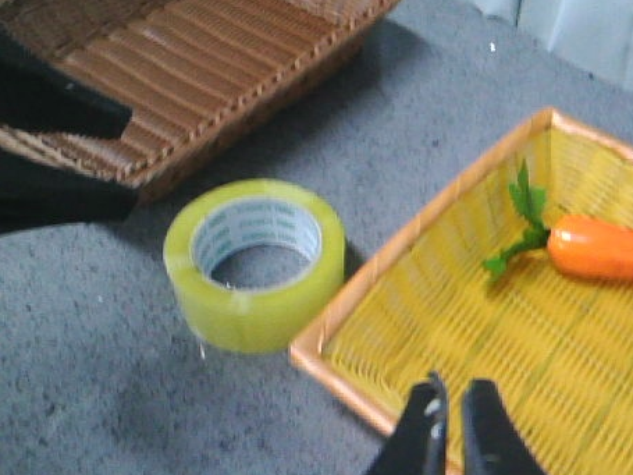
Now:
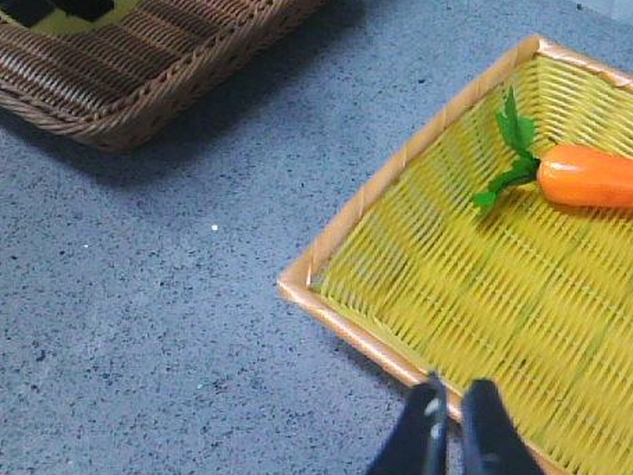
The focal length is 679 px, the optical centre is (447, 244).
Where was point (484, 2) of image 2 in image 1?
[499, 68]
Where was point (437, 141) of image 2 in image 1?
[450, 208]
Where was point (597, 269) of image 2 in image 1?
[604, 339]
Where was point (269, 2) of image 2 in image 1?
[292, 67]
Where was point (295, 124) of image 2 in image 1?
[311, 183]
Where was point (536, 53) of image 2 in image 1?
[549, 126]
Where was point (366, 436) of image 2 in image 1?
out of view
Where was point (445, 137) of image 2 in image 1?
[459, 204]
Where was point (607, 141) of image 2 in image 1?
[616, 212]
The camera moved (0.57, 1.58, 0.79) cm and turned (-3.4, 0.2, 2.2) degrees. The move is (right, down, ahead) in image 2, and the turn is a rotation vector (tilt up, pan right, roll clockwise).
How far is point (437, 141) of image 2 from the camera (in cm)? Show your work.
Match in image 1: (450, 208)
Lens distortion: small
With the camera's turn undone = (450, 208) rotated by (3.4, -0.2, -2.2) degrees = (445, 167)
Shift in y = 167 - 141 = 26 px
Pixels from centre = 167 - 244 = -77 px
Depth = (focal length * move down - pixels from centre * move ahead) / shift = (679 * 1.58 - (-77) * 0.79) / 26 = (1072.82 - (-60.83)) / 26 = 1133.65 / 26 = 43.6 cm
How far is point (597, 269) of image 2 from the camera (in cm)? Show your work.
Match in image 1: (604, 339)
Lens distortion: small
With the camera's turn undone = (604, 339) rotated by (3.4, -0.2, -2.2) degrees = (603, 292)
Shift in y = 292 - 269 = 23 px
Pixels from centre = 292 - 244 = 48 px
Depth = (focal length * move down - pixels from centre * move ahead) / shift = (679 * 1.58 - 48 * 0.79) / 23 = (1072.82 - 37.92) / 23 = 1034.9 / 23 = 45.0 cm
